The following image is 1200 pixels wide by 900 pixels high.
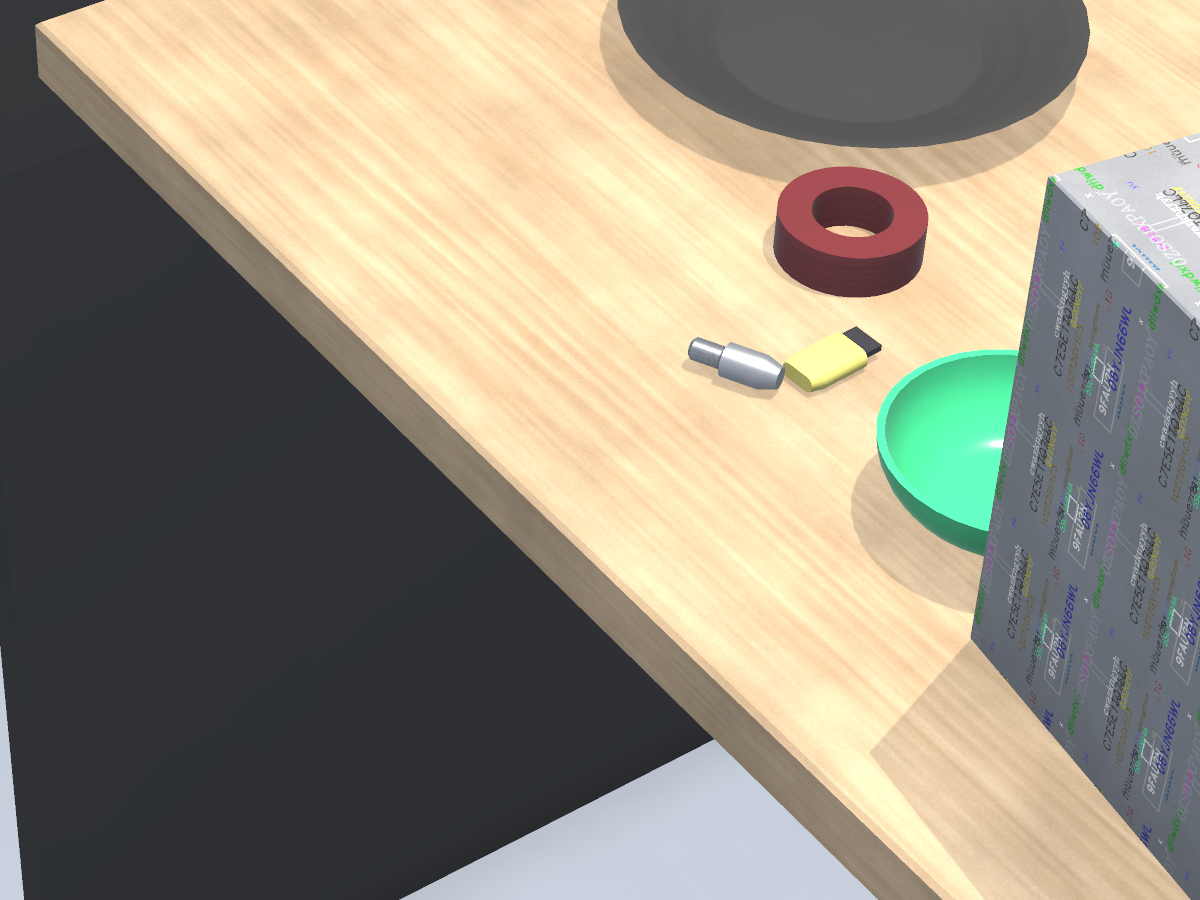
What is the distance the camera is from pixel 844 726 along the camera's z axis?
1120 millimetres

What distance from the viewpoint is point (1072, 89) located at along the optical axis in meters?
1.405

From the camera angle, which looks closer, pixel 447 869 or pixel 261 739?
pixel 261 739

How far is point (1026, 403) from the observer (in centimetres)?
107.5

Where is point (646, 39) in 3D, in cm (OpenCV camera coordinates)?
(1.9, -16.7, 138.3)

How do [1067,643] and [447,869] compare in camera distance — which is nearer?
[1067,643]

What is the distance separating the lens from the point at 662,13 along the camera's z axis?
1407mm

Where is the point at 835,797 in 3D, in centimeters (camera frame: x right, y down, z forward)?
(7.6, 11.3, 109.9)

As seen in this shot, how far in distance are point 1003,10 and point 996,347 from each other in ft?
0.704

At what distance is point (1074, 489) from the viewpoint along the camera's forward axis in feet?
3.489

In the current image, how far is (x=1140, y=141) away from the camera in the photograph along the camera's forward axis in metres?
1.379

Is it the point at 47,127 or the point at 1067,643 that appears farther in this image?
the point at 47,127

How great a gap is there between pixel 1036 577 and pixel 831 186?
262 millimetres

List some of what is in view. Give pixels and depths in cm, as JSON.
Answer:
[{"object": "plug", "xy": [831, 359], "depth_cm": 125.1}]

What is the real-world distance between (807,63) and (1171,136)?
0.152 meters

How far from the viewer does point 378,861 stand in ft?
6.514

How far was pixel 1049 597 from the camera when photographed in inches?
43.18

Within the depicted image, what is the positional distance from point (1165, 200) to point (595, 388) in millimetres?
289
